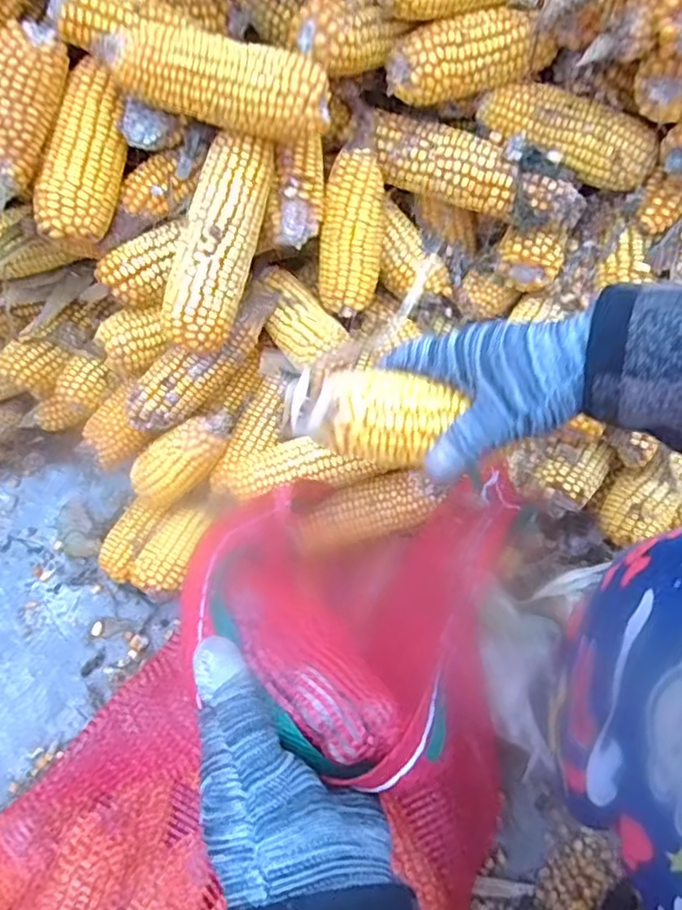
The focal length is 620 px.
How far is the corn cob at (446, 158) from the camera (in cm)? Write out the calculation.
Edge pixels: (375, 140), (516, 184)
Actual size ≈ 12.1 cm
Size in the image = √((516 − 375)² + (184 − 140)²) = 148 px
Distance = focal length × actual size / size in the image = 620 × 12.1 / 148 = 50.7 cm
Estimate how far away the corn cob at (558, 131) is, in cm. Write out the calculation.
Edge pixels: (485, 94), (652, 171)
Actual size ≈ 14.3 cm
Size in the image = √((652 − 485)² + (171 − 94)²) = 184 px
Distance = focal length × actual size / size in the image = 620 × 14.3 / 184 = 48.2 cm
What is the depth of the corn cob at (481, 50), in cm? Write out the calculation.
Edge pixels: (386, 81), (552, 38)
Actual size ≈ 12.8 cm
Size in the image = √((552 − 386)² + (81 − 38)²) = 171 px
Distance = focal length × actual size / size in the image = 620 × 12.8 / 171 = 46.4 cm
